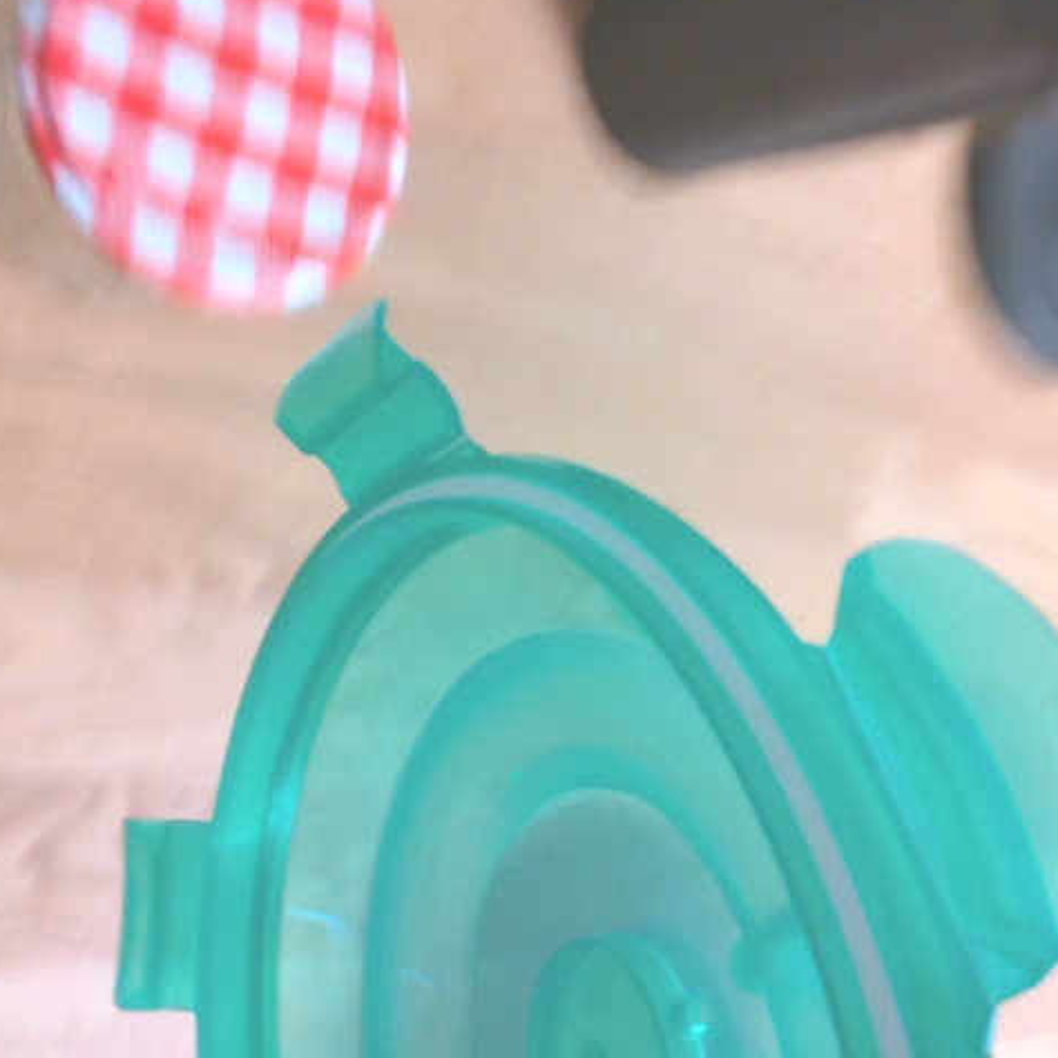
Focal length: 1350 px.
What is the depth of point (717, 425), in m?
0.495
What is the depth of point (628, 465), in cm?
47.2
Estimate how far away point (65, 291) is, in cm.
36.3
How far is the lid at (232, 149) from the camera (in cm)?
29.5
